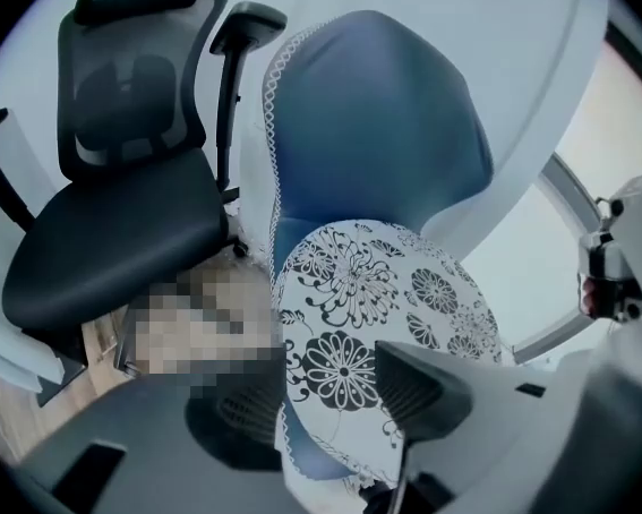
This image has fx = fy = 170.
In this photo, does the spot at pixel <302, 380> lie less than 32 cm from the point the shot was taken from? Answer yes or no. yes
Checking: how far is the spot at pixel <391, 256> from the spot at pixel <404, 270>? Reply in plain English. The spot at pixel <391, 256> and the spot at pixel <404, 270> are 3.4 cm apart.
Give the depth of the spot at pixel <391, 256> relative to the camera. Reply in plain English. From where the picture was taken, the spot at pixel <391, 256> is about 28.9 cm away.
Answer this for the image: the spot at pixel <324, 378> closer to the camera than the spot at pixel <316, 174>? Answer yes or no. yes
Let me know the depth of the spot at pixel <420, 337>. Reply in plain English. From the lens, the spot at pixel <420, 337> is about 20.8 cm away.
